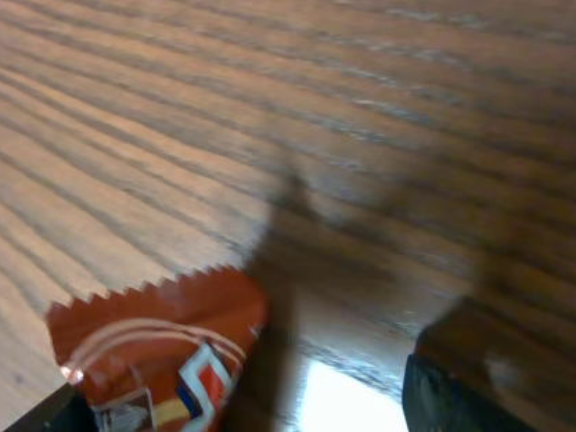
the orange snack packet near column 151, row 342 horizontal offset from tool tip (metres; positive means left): 0.018
